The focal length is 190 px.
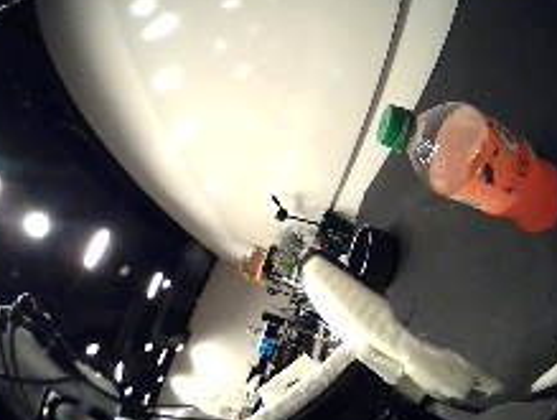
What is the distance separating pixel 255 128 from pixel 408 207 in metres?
0.810

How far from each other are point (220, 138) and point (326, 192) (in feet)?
2.504

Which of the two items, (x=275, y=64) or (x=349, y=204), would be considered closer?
(x=275, y=64)

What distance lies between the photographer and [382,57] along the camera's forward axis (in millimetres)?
450

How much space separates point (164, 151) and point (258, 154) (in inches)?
42.70

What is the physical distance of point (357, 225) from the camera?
1020 millimetres

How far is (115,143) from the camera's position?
6.702 ft

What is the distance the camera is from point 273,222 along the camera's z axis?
2.049m

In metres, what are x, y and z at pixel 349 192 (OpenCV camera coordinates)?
(0.430, -0.102, 1.133)

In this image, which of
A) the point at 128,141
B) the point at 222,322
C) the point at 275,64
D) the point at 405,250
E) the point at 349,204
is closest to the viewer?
the point at 405,250

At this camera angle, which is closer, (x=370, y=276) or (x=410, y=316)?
(x=410, y=316)

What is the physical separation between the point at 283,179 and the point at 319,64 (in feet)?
2.599

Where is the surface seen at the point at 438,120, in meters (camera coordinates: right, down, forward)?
(0.105, -0.055, 0.094)

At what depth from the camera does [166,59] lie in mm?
720

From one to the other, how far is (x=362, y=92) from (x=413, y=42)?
258mm

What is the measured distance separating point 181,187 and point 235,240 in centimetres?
154.0

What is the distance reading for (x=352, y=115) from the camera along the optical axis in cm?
69.5

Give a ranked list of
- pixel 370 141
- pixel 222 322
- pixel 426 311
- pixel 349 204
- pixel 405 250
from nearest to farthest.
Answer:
pixel 426 311 → pixel 405 250 → pixel 370 141 → pixel 349 204 → pixel 222 322

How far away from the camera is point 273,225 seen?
2.110 meters

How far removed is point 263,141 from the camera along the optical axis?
1032 millimetres

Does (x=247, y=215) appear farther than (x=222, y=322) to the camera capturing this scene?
No

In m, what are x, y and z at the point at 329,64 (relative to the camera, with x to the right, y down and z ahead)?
(0.177, -0.497, 0.548)

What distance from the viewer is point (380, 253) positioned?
1.491ft
